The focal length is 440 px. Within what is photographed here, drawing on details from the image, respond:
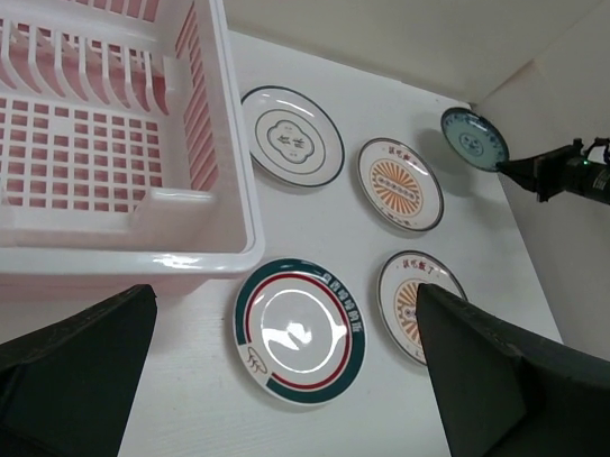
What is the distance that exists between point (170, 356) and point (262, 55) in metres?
0.508

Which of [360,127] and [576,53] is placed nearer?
[360,127]

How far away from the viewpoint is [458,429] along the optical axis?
11.0cm

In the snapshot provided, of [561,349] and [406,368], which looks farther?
[406,368]

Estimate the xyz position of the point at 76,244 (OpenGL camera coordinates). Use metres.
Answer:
(-0.225, -0.016, -0.427)

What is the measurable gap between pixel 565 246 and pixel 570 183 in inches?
7.75

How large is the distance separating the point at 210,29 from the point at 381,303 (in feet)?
1.310

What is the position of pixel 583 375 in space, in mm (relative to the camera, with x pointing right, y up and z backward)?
(44, -23, -69)

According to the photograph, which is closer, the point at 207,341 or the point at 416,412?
the point at 207,341

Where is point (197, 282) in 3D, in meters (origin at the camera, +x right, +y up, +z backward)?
(-0.110, -0.055, -0.446)

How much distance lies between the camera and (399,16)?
2.526 feet

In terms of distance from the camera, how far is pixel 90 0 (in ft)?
1.797

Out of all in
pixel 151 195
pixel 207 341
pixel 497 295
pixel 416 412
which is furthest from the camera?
pixel 497 295

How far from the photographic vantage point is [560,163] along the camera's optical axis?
2.341ft

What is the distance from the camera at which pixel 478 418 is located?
0.098m

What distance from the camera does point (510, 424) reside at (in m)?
0.083

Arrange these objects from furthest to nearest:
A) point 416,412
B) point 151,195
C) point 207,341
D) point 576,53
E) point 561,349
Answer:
point 576,53
point 416,412
point 207,341
point 151,195
point 561,349

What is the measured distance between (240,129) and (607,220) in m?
0.705

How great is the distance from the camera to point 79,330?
100mm

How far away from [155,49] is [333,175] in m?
0.302

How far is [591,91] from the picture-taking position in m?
0.828

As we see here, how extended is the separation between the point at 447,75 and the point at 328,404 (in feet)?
2.386

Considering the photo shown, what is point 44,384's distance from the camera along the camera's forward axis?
85 millimetres
